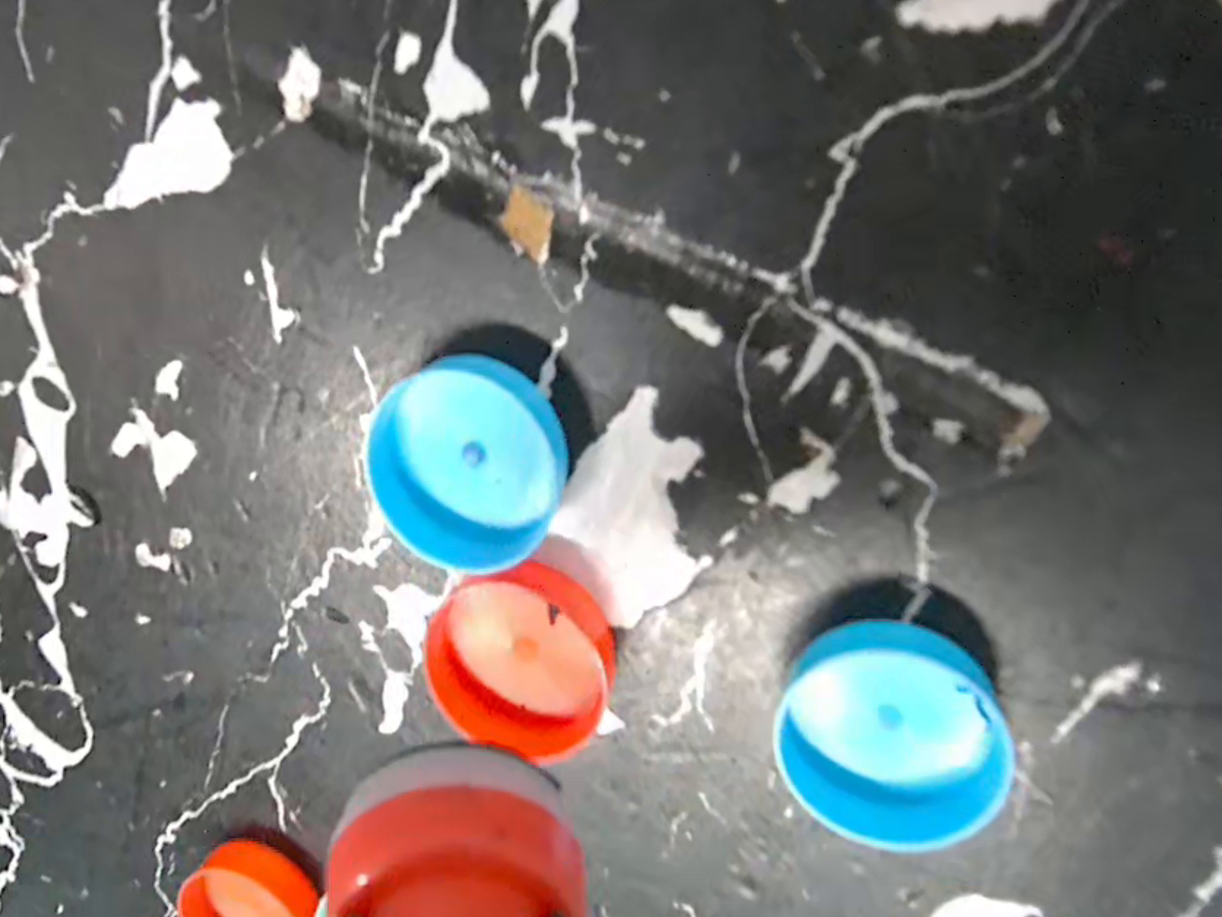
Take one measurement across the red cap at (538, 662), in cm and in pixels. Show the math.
Actual size ~ 2.6 cm
Edges: (430, 626), (610, 686)
Apparent size = sqrt((610 - 430)**2 + (686 - 626)**2) = 190 px
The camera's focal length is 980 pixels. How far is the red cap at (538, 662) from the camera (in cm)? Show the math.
Depth = focal length * actual size / apparent size = 980 * 2.6 / 190 = 13.4 cm
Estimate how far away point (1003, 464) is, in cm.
11.0
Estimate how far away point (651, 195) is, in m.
0.11
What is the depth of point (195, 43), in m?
0.13
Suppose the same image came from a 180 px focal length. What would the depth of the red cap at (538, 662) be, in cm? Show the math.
Depth = focal length * actual size / apparent size = 180 * 2.6 / 190 = 2.5 cm
